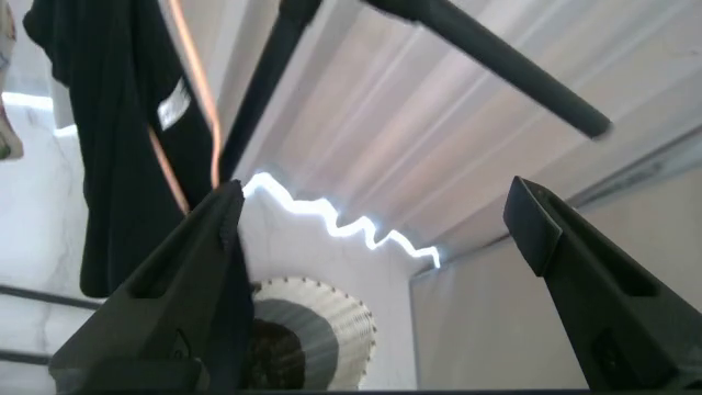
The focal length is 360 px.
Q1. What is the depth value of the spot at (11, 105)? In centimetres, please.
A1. Estimated at 104.1cm.

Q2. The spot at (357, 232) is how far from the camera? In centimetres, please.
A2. 146.7cm.

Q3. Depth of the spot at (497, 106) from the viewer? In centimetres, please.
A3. 91.3cm.

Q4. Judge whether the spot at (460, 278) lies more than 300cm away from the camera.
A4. no

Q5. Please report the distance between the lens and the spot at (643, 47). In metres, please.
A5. It's about 0.729m away.

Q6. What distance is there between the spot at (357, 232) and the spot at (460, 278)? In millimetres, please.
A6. Roughly 441mm.

